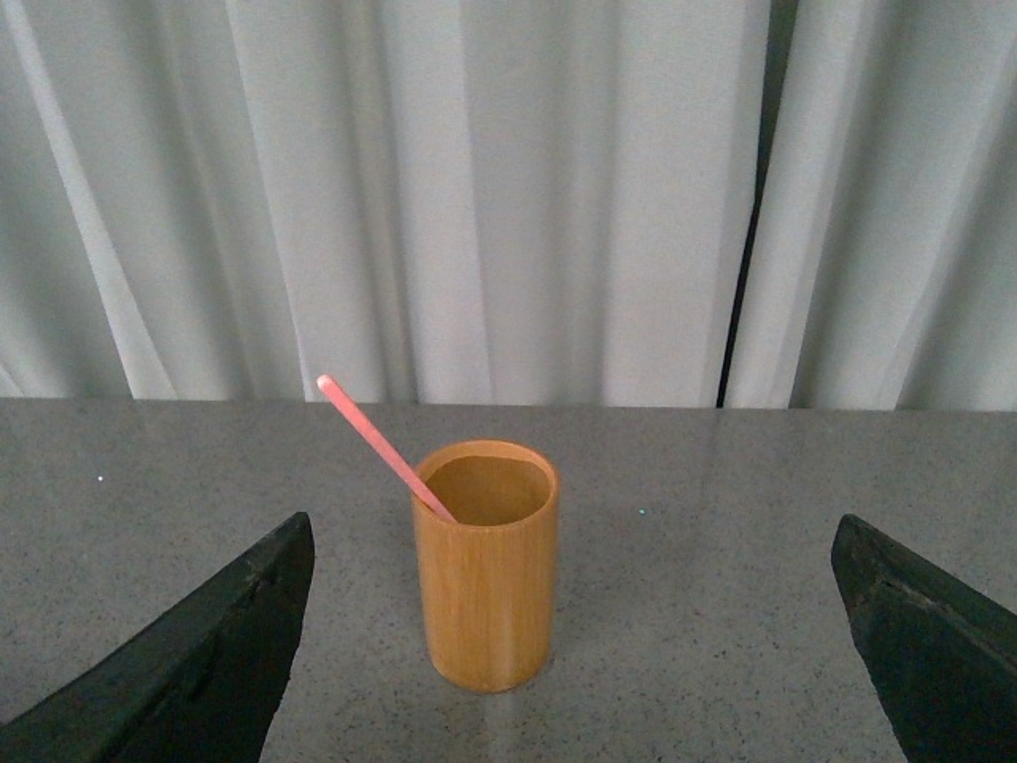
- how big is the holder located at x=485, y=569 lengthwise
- 148 mm
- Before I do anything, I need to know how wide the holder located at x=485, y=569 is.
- 74 mm
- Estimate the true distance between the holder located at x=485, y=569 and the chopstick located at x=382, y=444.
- 84 mm
